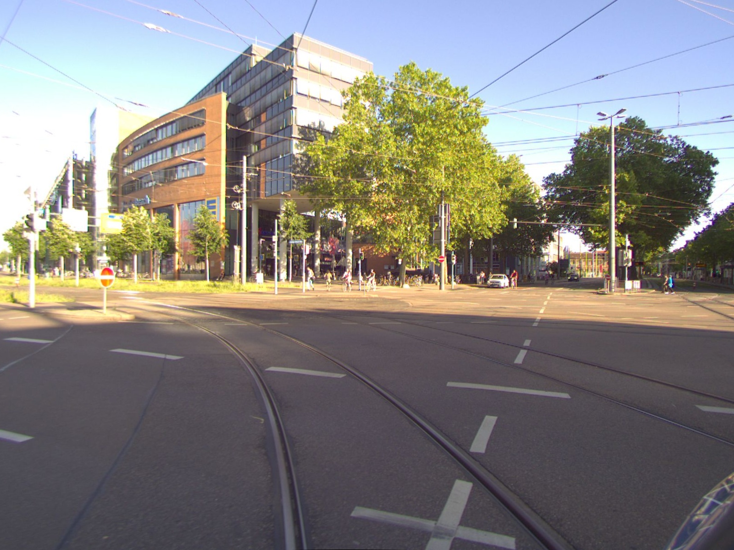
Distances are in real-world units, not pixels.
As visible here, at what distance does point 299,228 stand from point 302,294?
56.0 feet

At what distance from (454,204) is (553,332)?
3632 cm

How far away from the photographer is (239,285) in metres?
31.2

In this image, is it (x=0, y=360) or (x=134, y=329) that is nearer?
(x=0, y=360)

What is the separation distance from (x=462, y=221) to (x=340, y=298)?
103 ft

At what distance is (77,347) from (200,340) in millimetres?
2143

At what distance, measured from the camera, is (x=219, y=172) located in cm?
5725

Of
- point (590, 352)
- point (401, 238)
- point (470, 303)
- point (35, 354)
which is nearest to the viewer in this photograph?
point (35, 354)

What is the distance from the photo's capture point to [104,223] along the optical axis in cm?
4974

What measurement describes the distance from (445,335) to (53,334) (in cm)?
820

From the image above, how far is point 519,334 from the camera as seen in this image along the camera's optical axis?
36.2ft

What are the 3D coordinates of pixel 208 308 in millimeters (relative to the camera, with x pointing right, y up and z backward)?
(-5819, -1168, -16523)

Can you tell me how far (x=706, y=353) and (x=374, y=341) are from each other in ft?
20.4

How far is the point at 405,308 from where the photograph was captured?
17.3 meters

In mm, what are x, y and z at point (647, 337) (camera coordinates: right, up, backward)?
(6451, -1385, -10740)

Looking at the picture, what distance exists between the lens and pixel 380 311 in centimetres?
1611

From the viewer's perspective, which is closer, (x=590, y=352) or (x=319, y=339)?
(x=590, y=352)

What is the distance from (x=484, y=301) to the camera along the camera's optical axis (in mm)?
21878

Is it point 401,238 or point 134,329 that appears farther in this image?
point 401,238

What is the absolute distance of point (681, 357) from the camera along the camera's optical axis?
8.27m

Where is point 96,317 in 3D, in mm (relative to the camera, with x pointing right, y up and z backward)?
(-7185, -1093, -11846)

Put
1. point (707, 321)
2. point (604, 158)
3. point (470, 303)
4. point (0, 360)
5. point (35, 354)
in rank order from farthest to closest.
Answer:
point (604, 158), point (470, 303), point (707, 321), point (35, 354), point (0, 360)

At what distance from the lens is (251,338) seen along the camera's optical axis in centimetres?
949
